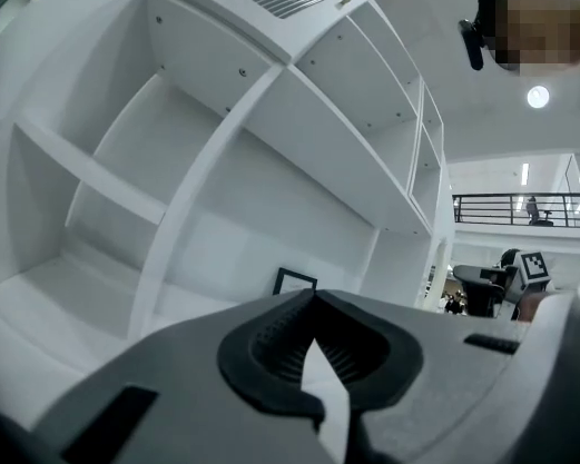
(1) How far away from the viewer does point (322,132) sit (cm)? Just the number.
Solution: 29.8
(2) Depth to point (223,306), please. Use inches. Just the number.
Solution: 16.7
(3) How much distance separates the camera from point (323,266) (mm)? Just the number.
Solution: 613
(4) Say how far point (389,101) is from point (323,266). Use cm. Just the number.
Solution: 63.3
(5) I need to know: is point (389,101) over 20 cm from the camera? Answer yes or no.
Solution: Yes.
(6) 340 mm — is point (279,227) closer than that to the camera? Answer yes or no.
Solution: No.
